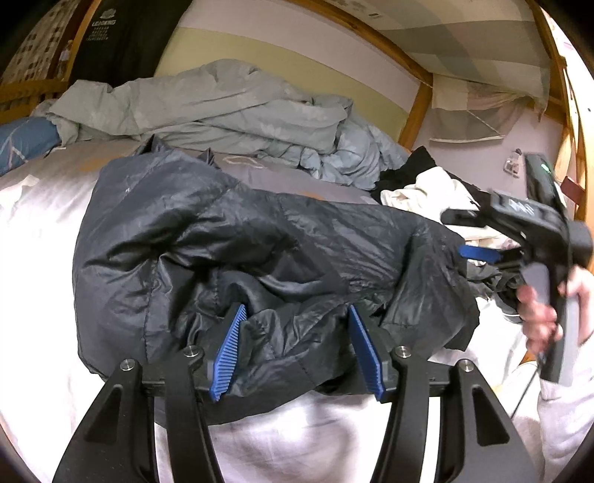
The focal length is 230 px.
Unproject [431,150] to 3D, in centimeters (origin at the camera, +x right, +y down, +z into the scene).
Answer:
(84.6, -60.7, 113.8)

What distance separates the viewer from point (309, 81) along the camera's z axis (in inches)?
36.25

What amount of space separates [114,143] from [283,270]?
0.720 meters

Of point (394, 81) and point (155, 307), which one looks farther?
point (394, 81)

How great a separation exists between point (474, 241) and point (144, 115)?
38.21 inches

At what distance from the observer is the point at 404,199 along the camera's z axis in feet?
1.387

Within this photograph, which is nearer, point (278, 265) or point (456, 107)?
point (278, 265)

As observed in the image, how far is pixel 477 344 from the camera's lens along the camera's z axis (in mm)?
264

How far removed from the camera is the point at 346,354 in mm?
112

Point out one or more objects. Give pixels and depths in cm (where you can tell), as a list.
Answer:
- crumpled light blue duvet (222, 108): 59.5 cm
- dark puffy jacket (230, 238)

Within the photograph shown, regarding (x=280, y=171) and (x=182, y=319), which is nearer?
(x=182, y=319)

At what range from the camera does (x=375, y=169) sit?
3.044ft

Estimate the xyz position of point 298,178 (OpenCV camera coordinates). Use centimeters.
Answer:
(0.9, -22.4, 71.6)

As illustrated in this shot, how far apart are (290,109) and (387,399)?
0.807m

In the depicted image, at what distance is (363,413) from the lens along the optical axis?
14.5 centimetres

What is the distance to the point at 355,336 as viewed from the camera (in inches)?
3.93

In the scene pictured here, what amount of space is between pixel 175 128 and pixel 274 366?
2.463ft

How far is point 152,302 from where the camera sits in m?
0.097
